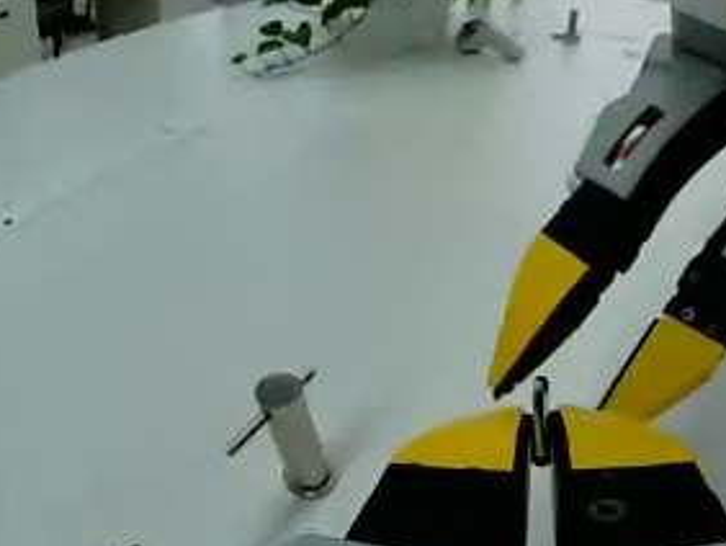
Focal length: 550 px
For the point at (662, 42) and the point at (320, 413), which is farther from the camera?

The point at (320, 413).

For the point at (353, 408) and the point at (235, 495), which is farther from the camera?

The point at (353, 408).

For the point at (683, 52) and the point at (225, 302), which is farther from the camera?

The point at (225, 302).

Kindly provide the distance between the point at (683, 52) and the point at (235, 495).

26.4 centimetres.

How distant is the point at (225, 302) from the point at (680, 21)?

30.7 centimetres.

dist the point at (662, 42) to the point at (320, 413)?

23.4 centimetres.

